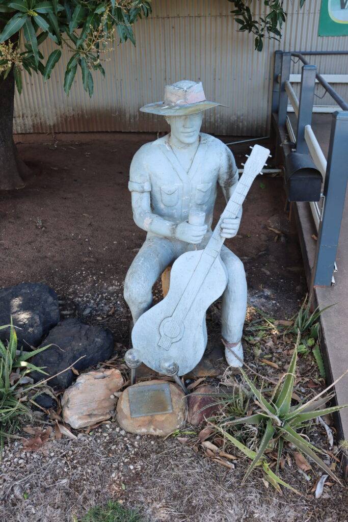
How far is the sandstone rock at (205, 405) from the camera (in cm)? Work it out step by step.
Opposite edges: (199, 386), (199, 424)
Actual size ≈ 21.4 cm
Size in the image = 424 − 386 = 38 px
Focal length ≈ 490 px
Depth = focal length × actual size ÷ size in the image = 490 × 21.4 ÷ 38 = 275.9 cm
